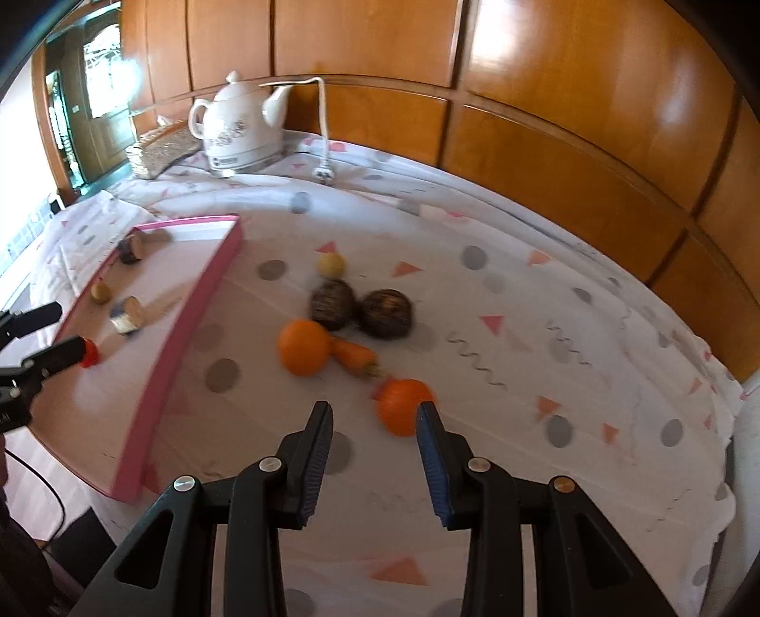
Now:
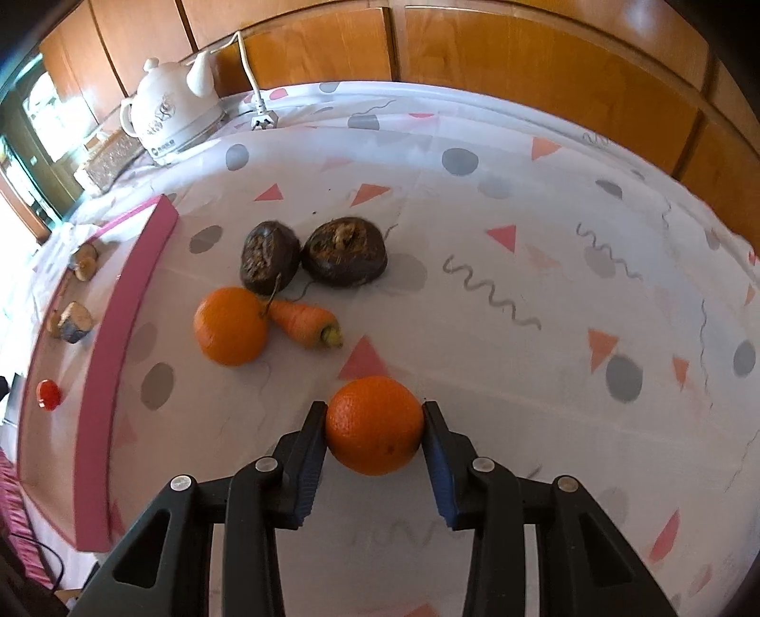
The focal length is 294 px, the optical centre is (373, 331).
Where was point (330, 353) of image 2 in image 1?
[369, 381]
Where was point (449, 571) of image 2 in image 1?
[427, 535]
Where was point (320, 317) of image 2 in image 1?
[367, 356]
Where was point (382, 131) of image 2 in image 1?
[422, 219]
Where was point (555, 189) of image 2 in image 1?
[539, 291]
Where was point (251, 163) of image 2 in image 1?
[314, 214]
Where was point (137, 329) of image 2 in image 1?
[203, 325]
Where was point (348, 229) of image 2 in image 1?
[396, 301]
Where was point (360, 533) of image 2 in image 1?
[371, 500]
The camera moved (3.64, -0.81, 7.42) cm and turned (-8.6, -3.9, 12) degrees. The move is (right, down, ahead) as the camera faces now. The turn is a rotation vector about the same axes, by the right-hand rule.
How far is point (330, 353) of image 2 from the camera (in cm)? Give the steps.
In image 1: (369, 381)
Lens distortion: small
With the camera's turn undone = (369, 381) rotated by (8.6, 3.9, -12) degrees = (395, 334)
Disparity in x = 395 - 330 = 65 px
Pixels from centre = 395 - 373 = 22 px
Depth = (focal length * move right - pixels from centre * move ahead) / disparity = (294 * 3.64 - 22 * 7.42) / 65 = (1070.16 - 163.24) / 65 = 906.92 / 65 = 14.0 cm
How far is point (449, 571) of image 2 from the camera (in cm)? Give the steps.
In image 1: (427, 535)
Lens distortion: too large to triangulate
Depth by eye: about 9.2 cm
